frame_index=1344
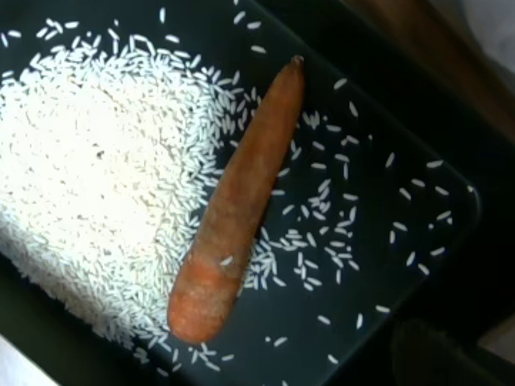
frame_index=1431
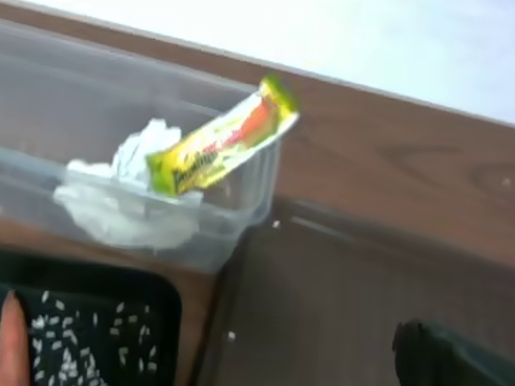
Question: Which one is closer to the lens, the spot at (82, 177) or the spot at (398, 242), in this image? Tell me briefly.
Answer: Closer: the spot at (82, 177)

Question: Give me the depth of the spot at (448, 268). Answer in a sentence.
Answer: It's about 44.9 cm away.

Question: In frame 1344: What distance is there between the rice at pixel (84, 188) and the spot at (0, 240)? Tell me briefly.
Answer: Best guess: 5.0 cm.

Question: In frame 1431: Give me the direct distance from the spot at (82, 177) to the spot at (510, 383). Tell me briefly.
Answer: Around 26.4 cm.

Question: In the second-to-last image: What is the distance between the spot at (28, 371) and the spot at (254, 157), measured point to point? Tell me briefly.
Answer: Around 15.9 cm, point to point.

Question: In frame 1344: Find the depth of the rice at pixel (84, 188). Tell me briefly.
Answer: Maybe 21.3 cm.

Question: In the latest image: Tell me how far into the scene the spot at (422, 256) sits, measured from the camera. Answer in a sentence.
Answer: The depth is 45.0 cm.

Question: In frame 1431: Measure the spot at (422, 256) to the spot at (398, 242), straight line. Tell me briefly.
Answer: ~2.4 cm

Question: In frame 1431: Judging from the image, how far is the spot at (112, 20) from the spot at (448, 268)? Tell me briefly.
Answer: Somewhere around 45.6 cm.

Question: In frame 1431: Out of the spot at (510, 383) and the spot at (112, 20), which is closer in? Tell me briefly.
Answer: Going with the spot at (510, 383).

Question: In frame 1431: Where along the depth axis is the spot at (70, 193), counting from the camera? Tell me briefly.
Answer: About 30.8 cm.

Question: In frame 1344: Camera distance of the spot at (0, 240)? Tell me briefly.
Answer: Somewhere near 21.1 cm.

